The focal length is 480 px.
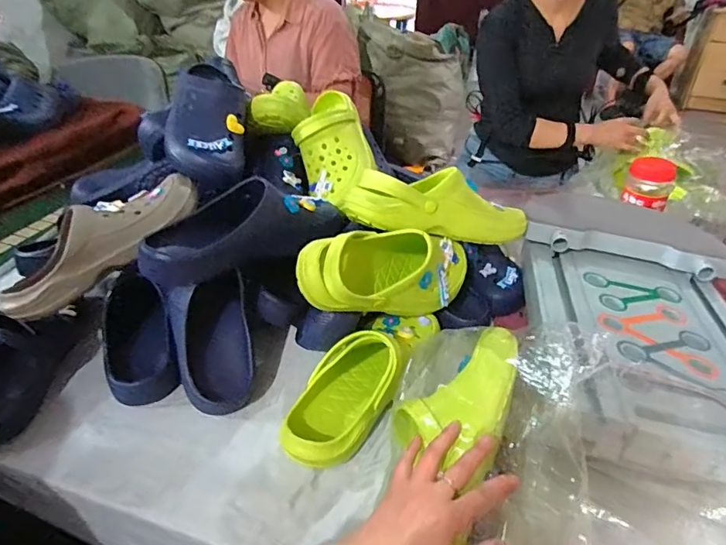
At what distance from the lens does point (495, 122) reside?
1378 millimetres

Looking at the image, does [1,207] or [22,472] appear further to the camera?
[1,207]

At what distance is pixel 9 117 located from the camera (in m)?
1.107

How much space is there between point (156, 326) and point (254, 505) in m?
0.291

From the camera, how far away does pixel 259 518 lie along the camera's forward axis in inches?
20.65

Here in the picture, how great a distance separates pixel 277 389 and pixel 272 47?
1113 mm

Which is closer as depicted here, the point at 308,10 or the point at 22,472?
the point at 22,472

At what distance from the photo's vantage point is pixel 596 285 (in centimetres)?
72.0

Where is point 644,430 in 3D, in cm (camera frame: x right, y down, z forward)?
(29.7, 16.7, 49.6)

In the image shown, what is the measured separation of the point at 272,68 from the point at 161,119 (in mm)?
737

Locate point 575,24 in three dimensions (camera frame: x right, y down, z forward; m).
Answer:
(0.568, -0.661, 1.259)

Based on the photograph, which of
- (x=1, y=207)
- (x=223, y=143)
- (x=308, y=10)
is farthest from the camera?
(x=308, y=10)

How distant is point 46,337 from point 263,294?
1.012 ft

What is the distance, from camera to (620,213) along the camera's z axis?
2.703ft

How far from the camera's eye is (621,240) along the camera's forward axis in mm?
775

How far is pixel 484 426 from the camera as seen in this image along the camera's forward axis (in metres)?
0.488

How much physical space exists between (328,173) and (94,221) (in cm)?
35.6

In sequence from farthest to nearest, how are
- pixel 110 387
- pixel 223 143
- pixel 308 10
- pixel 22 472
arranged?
pixel 308 10 > pixel 223 143 > pixel 110 387 > pixel 22 472

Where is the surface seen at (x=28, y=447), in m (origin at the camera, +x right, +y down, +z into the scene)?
(-0.404, 0.211, 0.597)

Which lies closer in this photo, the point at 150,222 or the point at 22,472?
the point at 22,472

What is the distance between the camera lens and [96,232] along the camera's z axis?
0.650 meters

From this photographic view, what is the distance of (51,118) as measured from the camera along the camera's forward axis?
4.155ft

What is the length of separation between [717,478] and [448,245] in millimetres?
423
